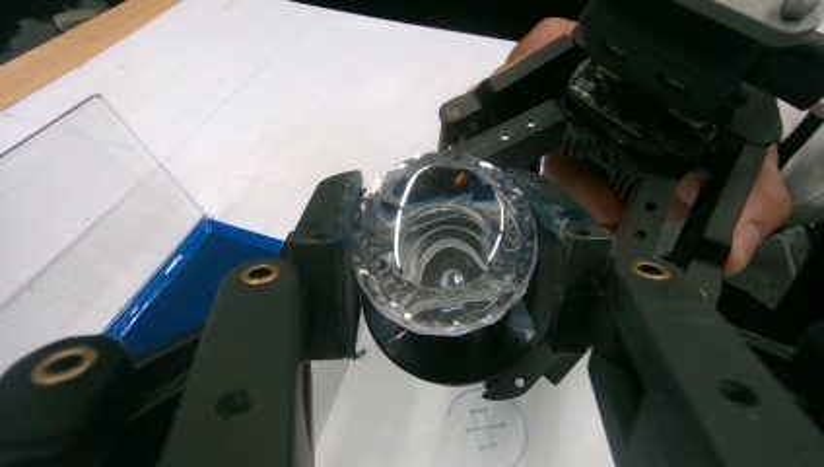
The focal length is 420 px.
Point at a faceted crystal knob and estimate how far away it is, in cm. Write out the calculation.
Location: (444, 244)
Opposite edges: (446, 154), (446, 333)
Span in pixels = 333 - 154 = 179 px
True span: about 4.1 cm
Depth = focal length * true span / span in pixels = 420 * 4.1 / 179 = 9.6 cm
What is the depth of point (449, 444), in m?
0.20
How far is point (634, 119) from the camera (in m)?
0.13
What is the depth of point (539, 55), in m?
0.15
